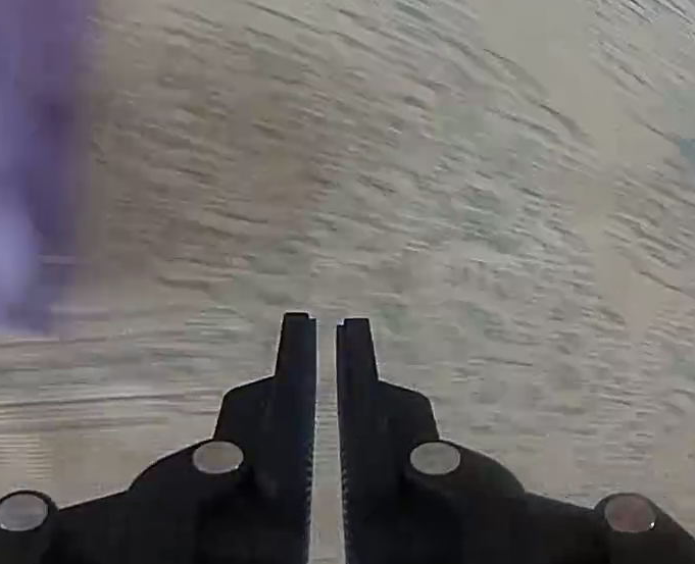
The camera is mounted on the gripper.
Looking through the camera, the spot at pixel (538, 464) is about 18.2cm away.
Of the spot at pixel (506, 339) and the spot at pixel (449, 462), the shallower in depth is the spot at pixel (449, 462).
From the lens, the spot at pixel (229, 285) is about 17.2cm away.
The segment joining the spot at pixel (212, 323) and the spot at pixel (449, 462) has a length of 10.2cm.
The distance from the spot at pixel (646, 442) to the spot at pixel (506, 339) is 6.5cm.
